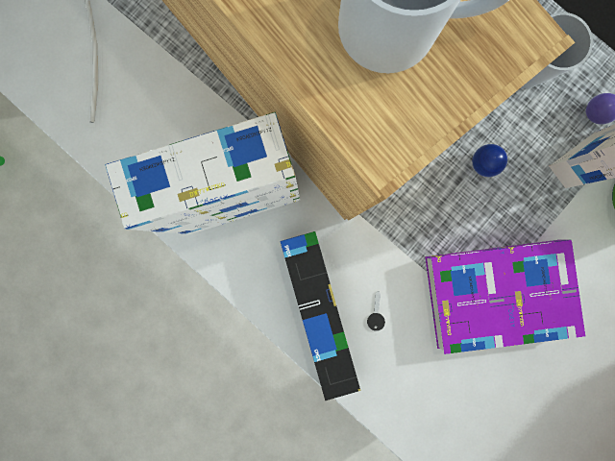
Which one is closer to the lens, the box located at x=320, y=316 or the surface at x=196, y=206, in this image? the surface at x=196, y=206
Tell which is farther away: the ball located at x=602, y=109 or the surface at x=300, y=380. the surface at x=300, y=380
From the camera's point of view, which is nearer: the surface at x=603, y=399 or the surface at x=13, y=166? the surface at x=603, y=399
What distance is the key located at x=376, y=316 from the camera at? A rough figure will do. roughly 57cm
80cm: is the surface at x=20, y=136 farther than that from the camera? yes
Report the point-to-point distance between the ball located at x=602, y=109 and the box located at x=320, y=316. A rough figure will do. roughly 45cm
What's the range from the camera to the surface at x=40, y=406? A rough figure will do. roughly 119cm
